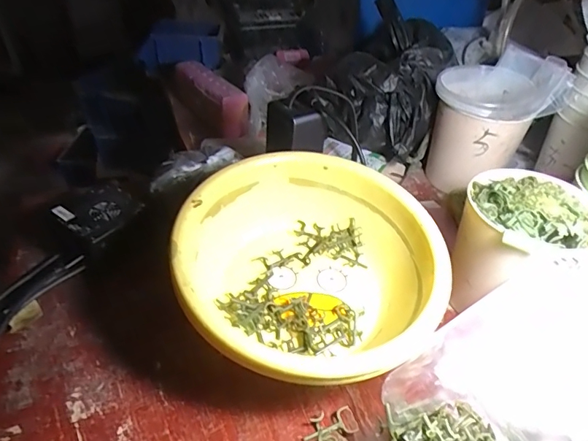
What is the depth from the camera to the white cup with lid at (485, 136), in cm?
57.2
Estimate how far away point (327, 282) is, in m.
0.34
